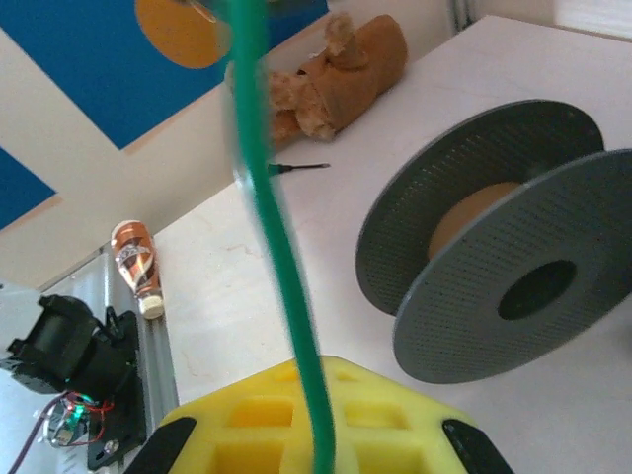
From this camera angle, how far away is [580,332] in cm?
30.1

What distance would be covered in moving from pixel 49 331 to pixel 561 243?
439mm

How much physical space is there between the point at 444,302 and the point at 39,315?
0.379 m

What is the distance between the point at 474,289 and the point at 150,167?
0.597 m

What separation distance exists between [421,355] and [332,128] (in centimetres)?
43.3

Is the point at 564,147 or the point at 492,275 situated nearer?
the point at 492,275

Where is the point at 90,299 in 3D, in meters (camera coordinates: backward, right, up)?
(-0.623, -0.362, -0.101)

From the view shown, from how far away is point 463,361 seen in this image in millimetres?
274

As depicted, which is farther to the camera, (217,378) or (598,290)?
(217,378)

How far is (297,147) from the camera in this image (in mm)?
654

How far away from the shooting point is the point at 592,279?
25.2cm

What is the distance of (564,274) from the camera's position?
24.9 cm

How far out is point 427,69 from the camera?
646 mm

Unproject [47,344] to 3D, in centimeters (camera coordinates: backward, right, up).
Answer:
(-37.4, -25.9, -10.4)

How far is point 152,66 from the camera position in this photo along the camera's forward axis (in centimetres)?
57.8

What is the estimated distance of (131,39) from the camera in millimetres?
549

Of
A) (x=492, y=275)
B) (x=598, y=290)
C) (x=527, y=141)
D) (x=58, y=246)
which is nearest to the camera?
(x=492, y=275)

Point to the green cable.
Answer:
[276,257]
